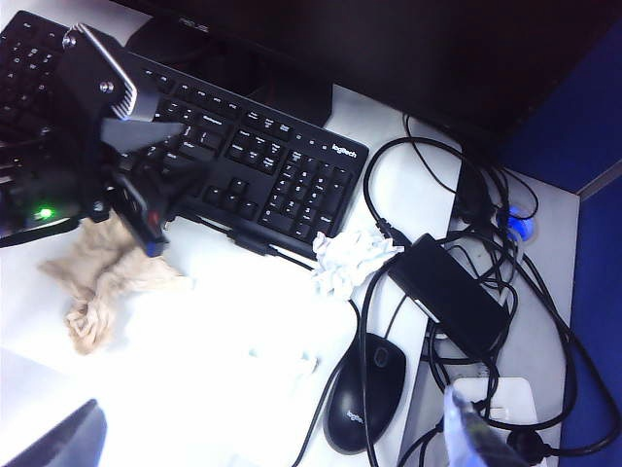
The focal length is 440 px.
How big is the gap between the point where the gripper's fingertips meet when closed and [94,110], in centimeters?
24.6

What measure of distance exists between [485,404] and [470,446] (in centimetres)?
42.3

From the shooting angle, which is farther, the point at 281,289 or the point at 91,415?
the point at 281,289

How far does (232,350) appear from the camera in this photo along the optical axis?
0.43 metres

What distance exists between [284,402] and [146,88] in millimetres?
299

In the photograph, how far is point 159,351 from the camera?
16.69 inches

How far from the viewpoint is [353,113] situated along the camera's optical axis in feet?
1.90

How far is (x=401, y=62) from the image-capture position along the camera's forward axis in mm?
370

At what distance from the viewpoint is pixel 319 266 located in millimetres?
469

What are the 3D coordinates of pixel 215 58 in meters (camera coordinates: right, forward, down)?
(-0.114, 0.498, -0.194)

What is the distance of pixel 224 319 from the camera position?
0.44 m

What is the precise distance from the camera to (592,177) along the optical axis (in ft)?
2.03

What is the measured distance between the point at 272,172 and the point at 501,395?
0.35 metres

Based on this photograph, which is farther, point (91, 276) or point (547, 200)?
point (547, 200)

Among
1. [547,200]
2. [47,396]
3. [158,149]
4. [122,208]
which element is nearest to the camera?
[122,208]

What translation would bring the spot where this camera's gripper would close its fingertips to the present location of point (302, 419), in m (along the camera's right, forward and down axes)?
(-0.004, 0.319, 0.138)

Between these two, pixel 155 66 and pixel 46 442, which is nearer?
pixel 46 442

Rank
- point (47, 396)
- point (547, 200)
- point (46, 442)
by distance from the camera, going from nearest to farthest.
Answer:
point (46, 442)
point (47, 396)
point (547, 200)

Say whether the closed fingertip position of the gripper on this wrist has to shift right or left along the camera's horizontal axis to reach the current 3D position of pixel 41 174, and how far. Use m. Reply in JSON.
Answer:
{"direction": "left", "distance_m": 0.169}

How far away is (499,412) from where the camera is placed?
0.47 m

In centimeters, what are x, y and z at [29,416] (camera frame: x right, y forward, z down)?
(-25.6, 39.4, 16.5)

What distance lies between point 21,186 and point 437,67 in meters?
0.31

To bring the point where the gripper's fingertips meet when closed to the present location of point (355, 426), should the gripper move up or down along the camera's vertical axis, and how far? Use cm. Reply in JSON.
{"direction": "down", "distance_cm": 13.4}

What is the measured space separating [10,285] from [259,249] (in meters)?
0.24

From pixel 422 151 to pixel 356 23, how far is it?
25.0cm

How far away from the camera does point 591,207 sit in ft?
2.05

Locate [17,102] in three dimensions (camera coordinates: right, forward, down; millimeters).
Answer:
(-324, 479, -140)
